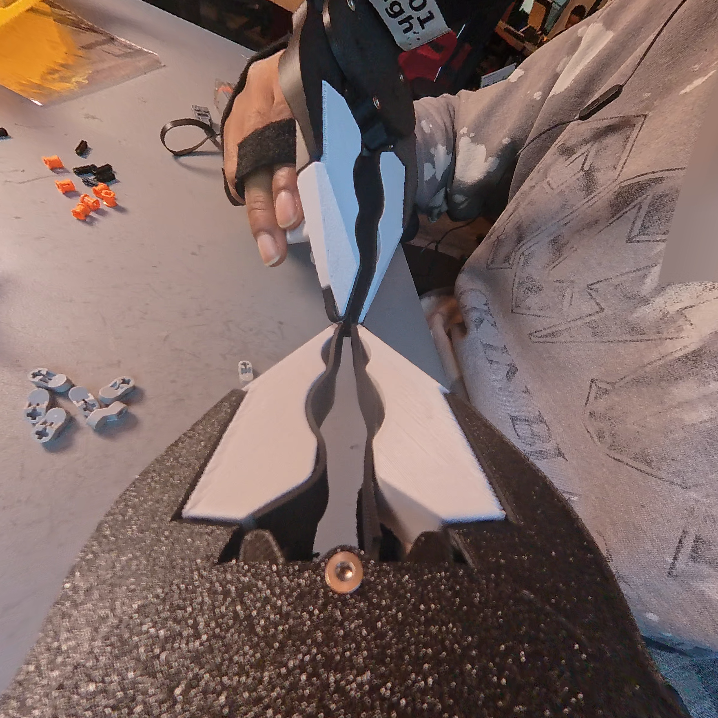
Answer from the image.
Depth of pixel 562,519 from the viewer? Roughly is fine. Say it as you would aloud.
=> Six centimetres.
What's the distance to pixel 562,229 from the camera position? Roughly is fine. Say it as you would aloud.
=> Twenty-three centimetres.
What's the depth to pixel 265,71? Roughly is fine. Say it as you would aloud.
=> Seventeen centimetres.
